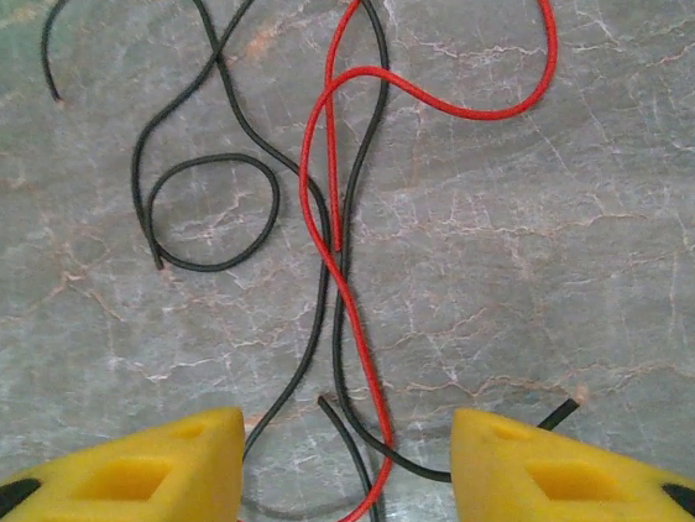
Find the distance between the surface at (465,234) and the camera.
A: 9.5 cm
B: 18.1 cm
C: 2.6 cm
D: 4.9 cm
B: 18.1 cm

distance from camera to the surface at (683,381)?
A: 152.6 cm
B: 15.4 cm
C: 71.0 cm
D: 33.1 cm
B: 15.4 cm

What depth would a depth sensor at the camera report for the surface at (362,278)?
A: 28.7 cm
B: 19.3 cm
B: 19.3 cm

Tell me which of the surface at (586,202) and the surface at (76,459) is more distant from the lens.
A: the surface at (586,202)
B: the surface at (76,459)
A: the surface at (586,202)

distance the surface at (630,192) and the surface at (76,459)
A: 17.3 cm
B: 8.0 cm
A: 17.3 cm

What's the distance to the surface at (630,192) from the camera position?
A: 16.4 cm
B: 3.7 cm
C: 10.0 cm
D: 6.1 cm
A: 16.4 cm

